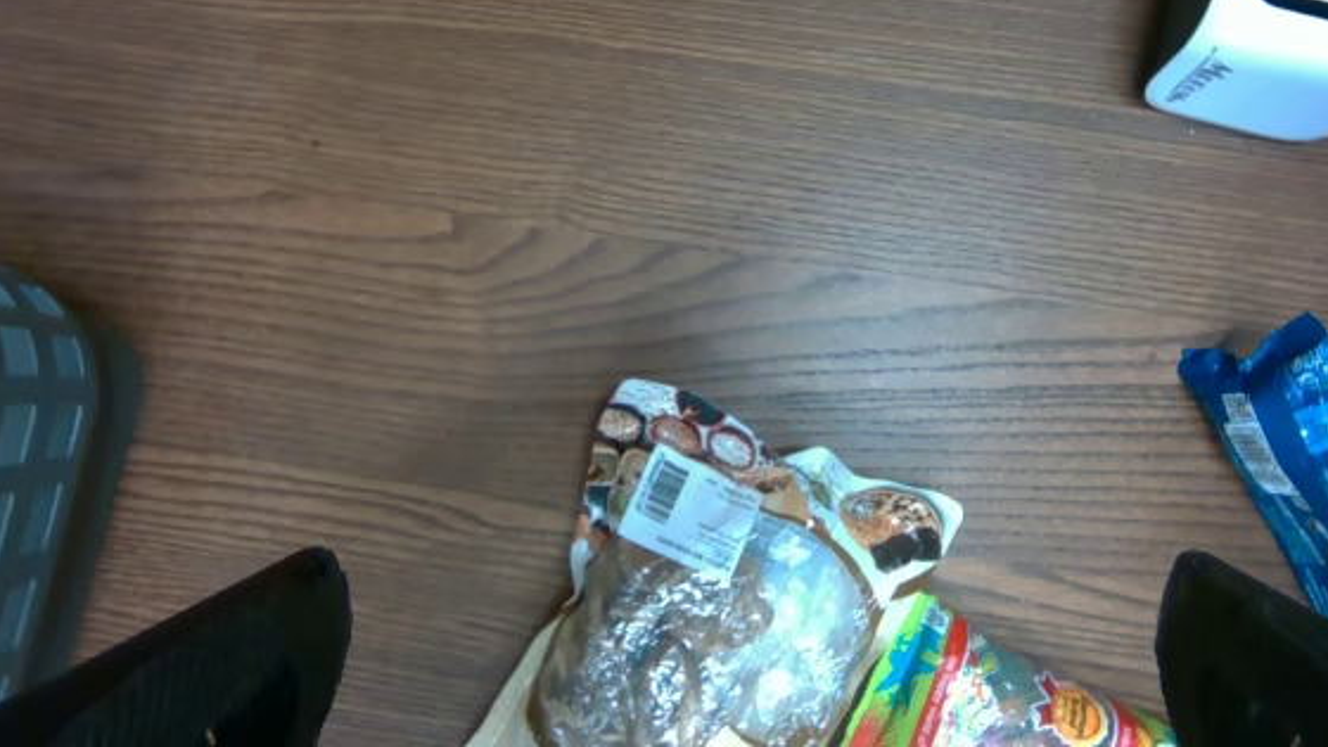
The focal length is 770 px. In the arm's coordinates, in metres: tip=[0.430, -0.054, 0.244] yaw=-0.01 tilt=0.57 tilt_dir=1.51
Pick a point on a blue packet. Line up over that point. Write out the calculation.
Blue packet: pixel (1274, 406)
Where the gripper would land: (725, 464)
Gap right in the image ~ 0.222 m
Gap up in the image ~ 0.026 m
Image right, in the arm's axes = (cos(yaw), sin(yaw)) = (cos(-0.01), sin(-0.01)) = (1.000, -0.010)
Image up, in the arm's axes = (-sin(yaw), cos(yaw)) = (0.010, 1.000)
Move = gap right * image right + gap up * image up = 0.222 * (1.000, -0.010) + 0.026 * (0.010, 1.000) = (0.222, 0.024) m
Target = tip + move = (0.430, -0.054) + (0.222, 0.024) = (0.652, -0.030) m
Distance to move = sqrt(0.222**2 + 0.024**2) = 0.223 m
Lined up already (within 0.02 m)? 0.223 >= 0.02, so no
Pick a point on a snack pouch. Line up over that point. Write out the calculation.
Snack pouch: pixel (752, 556)
Where the gripper would land: (725, 464)
Gap right in the image ~ 0.011 m
Gap up in the image ~ -0.035 m
Image right, in the arm's axes = (cos(yaw), sin(yaw)) = (cos(-0.01), sin(-0.01)) = (1.000, -0.010)
Image up, in the arm's axes = (-sin(yaw), cos(yaw)) = (0.010, 1.000)
Move = gap right * image right + gap up * image up = 0.011 * (1.000, -0.010) + (-0.035) * (0.010, 1.000) = (0.011, -0.035) m
Target = tip + move = (0.430, -0.054) + (0.011, -0.035) = (0.441, -0.089) m
Distance to move = sqrt(0.011**2 + (-0.035)**2) = 0.037 m
Lined up already (within 0.02 m)? 0.037 >= 0.02, so no
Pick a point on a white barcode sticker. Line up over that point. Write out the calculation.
White barcode sticker: pixel (688, 518)
Where the gripper would land: (725, 464)
Gap right in the image ~ -0.015 m
Gap up in the image ~ -0.020 m
Image right, in the arm's axes = (cos(yaw), sin(yaw)) = (cos(-0.01), sin(-0.01)) = (1.000, -0.010)
Image up, in the arm's axes = (-sin(yaw), cos(yaw)) = (0.010, 1.000)
Move = gap right * image right + gap up * image up = -0.015 * (1.000, -0.010) + (-0.020) * (0.010, 1.000) = (-0.015, -0.020) m
Target = tip + move = (0.430, -0.054) + (-0.015, -0.020) = (0.415, -0.074) m
Distance to move = sqrt((-0.015)**2 + (-0.020)**2) = 0.025 m
Lined up already (within 0.02 m)? 0.025 >= 0.02, so no
